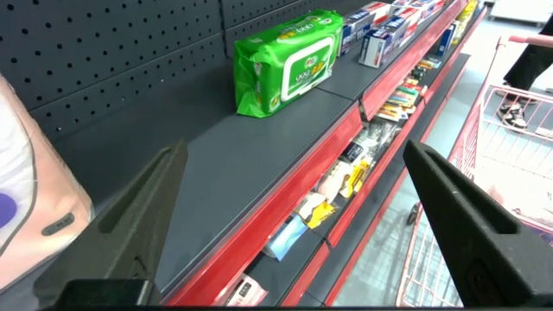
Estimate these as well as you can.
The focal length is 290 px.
Give me the width of the green wipes pack @ (285, 60), please.
[A] 19.4 inches
[B] 9.1 inches
[C] 4.3 inches
[D] 2.0 inches
[C] 4.3 inches
ok so the green wipes pack @ (285, 60) and the pale pink pack @ (31, 207), which one is further away from the camera in this shot
[A] the green wipes pack
[B] the pale pink pack
[A] the green wipes pack
How far away from the viewer does the grey shelf deck @ (224, 164) sit?
[A] 25.4 inches
[B] 14.4 inches
[B] 14.4 inches
